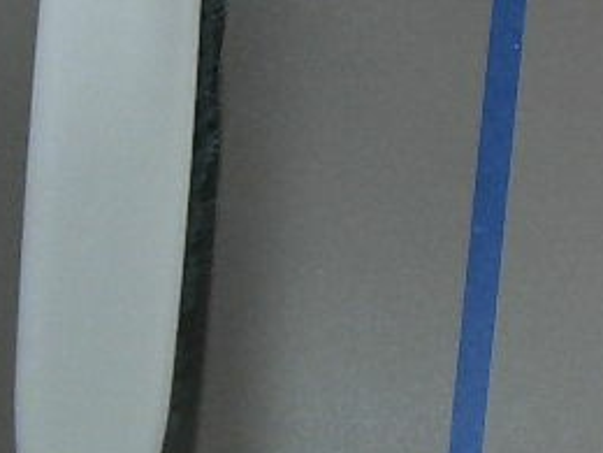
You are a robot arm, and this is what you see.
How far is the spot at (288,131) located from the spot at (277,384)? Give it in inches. 3.0 inches
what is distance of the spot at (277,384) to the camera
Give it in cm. 33.1 centimetres
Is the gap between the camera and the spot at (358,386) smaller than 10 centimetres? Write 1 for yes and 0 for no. 0
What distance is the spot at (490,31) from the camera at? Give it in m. 0.308 metres
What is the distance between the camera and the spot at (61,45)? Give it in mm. 266 millimetres
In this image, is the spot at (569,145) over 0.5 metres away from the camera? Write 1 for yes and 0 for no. 0
